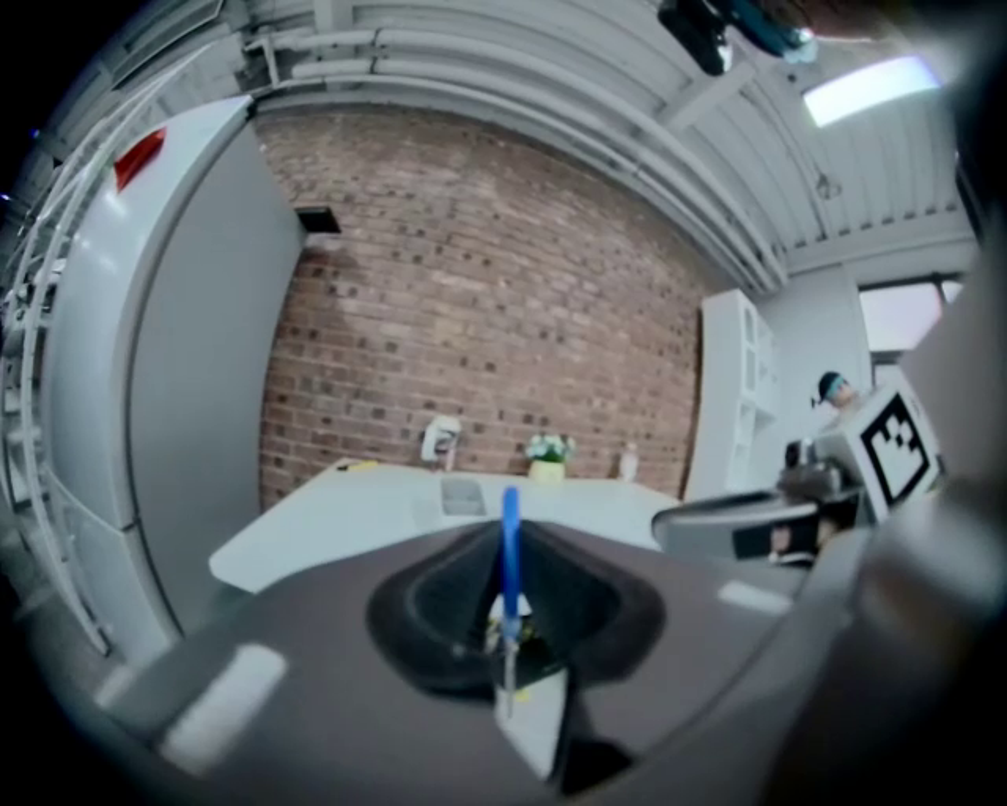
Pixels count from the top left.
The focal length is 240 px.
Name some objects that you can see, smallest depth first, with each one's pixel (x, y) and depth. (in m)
1. white bottle: [441, 436]; 0.717 m
2. potted plant: [548, 454]; 0.824 m
3. white bottle: [628, 468]; 0.977 m

